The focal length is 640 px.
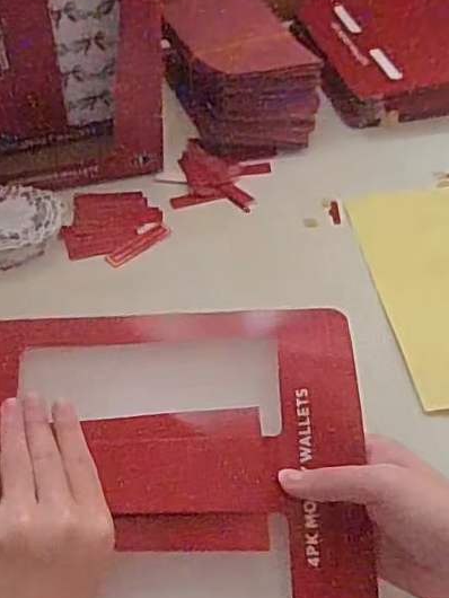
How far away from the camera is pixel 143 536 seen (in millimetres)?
311

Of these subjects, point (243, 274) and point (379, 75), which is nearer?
point (243, 274)

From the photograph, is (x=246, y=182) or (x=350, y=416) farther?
(x=246, y=182)

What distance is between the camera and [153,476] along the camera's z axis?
0.329 metres

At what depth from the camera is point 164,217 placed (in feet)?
1.819

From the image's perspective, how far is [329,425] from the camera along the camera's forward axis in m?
0.339

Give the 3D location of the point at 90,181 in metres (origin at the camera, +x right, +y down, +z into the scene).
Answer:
(-0.124, -0.104, 0.590)

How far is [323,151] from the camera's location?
62.8cm

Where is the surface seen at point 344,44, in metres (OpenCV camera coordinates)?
(0.113, -0.244, 0.683)

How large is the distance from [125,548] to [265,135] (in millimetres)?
414

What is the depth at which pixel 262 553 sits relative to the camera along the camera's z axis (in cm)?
31.7

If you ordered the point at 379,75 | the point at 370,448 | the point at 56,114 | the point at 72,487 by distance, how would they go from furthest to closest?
the point at 379,75
the point at 56,114
the point at 370,448
the point at 72,487

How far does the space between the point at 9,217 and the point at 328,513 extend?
34.1 cm

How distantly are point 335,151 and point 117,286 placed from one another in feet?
0.847

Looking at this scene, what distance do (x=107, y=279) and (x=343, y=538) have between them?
0.272m

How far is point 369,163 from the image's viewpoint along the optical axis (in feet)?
2.036

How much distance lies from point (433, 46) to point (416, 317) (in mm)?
340

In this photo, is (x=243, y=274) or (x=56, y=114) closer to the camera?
(x=243, y=274)

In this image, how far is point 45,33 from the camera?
0.540 m

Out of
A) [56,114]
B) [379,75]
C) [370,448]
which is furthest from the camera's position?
[379,75]

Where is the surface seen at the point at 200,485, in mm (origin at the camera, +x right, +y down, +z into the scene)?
(-13, 99, 330)

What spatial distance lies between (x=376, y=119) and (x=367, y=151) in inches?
1.85

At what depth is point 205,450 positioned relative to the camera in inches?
13.40
